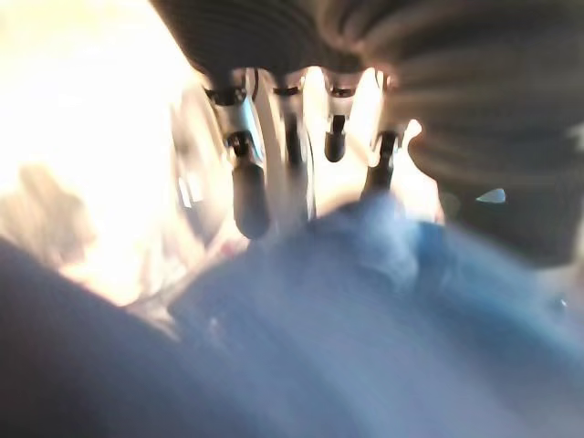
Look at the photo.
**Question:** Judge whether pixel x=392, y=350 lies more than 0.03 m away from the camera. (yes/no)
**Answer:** Yes

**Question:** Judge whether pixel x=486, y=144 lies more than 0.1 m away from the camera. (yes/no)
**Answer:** No

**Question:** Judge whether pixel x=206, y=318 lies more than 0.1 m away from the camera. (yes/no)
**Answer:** No

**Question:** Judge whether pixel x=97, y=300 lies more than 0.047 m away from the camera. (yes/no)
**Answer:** Yes

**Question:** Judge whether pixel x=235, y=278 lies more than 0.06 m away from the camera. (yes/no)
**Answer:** Yes

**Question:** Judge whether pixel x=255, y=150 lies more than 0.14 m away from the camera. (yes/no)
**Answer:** No

